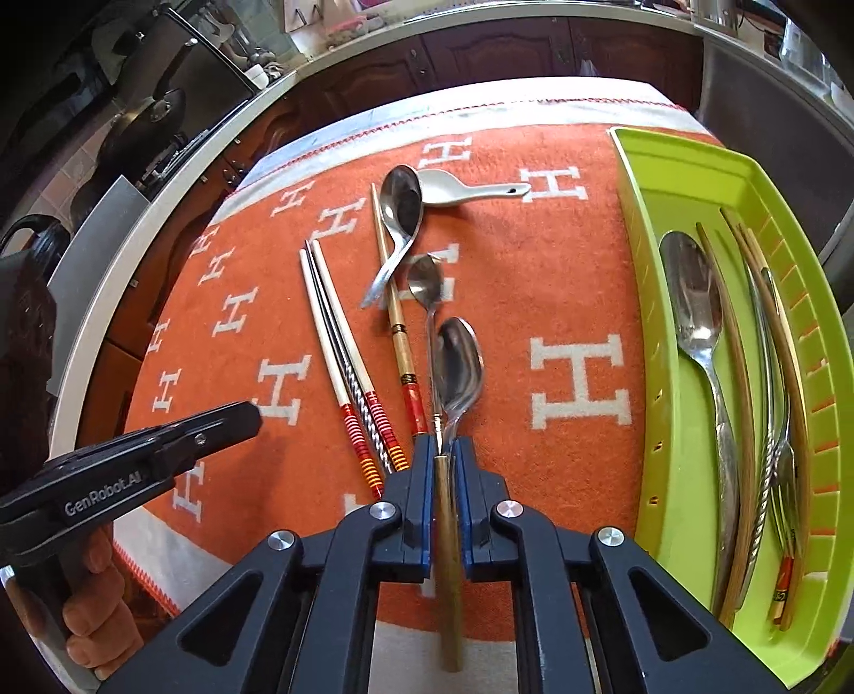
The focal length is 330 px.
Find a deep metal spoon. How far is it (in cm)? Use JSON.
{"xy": [458, 357], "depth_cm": 14.6}
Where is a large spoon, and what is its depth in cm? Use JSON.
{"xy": [443, 189], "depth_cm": 21.1}
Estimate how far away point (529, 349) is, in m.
0.155
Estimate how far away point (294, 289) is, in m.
0.227
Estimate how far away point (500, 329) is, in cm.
16.4
